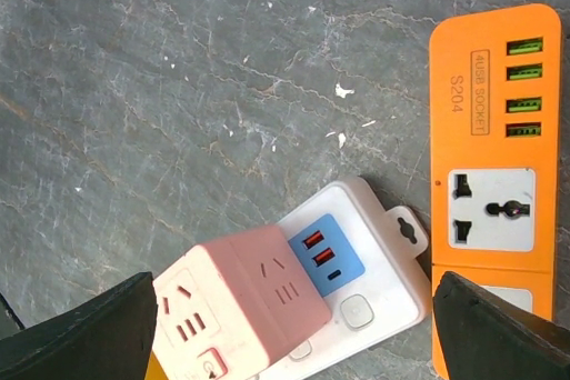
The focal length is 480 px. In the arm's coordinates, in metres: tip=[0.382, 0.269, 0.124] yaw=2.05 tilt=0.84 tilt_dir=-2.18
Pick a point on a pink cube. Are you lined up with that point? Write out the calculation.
Pink cube: pixel (237, 303)
Where the gripper would land if lowered vertically: (381, 236)
Offset right in the picture ≈ -0.040 m
Offset up in the picture ≈ -0.021 m
Picture right, in the arm's axes = (cos(yaw), sin(yaw)) = (cos(2.05), sin(2.05)) = (-0.461, 0.887)
Picture up, in the arm's axes = (-sin(yaw), cos(yaw)) = (-0.887, -0.461)
Move = offset right * picture right + offset up * picture up = -0.040 * (-0.461, 0.887) + (-0.021) * (-0.887, -0.461) = (0.037, -0.026) m
New position = tip + move = (0.382, 0.269) + (0.037, -0.026) = (0.419, 0.243) m
Distance to move = sqrt(0.037^2 + (-0.026)^2) = 0.045 m
Lined up (within 0.02 m)? 0.045 >= 0.02, so no
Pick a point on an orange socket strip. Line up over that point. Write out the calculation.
Orange socket strip: pixel (496, 170)
Where the gripper would land if lowered vertically: (381, 236)
Offset right in the picture ≈ 0.049 m
Offset up in the picture ≈ 0.032 m
Picture right, in the arm's axes = (cos(yaw), sin(yaw)) = (cos(2.05), sin(2.05)) = (-0.461, 0.887)
Picture up, in the arm's axes = (-sin(yaw), cos(yaw)) = (-0.887, -0.461)
Move = offset right * picture right + offset up * picture up = 0.049 * (-0.461, 0.887) + 0.032 * (-0.887, -0.461) = (-0.051, 0.029) m
New position = tip + move = (0.382, 0.269) + (-0.051, 0.029) = (0.331, 0.298) m
Distance to move = sqrt((-0.051)^2 + 0.029^2) = 0.059 m
Lined up before the move (within 0.02 m)? 0.059 >= 0.02, so no
